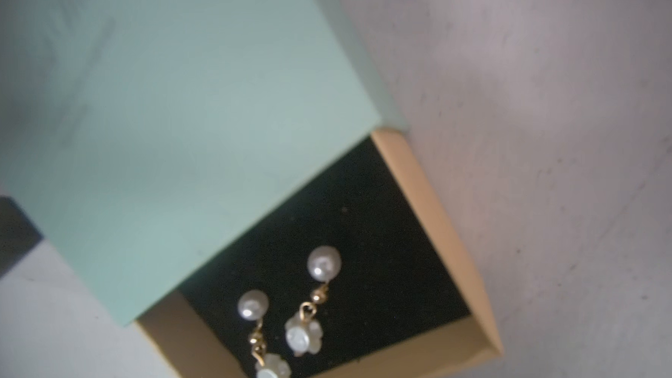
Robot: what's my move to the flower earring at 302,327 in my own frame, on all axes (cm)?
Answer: left: 2.3, up: 1.9 and back: 0.2
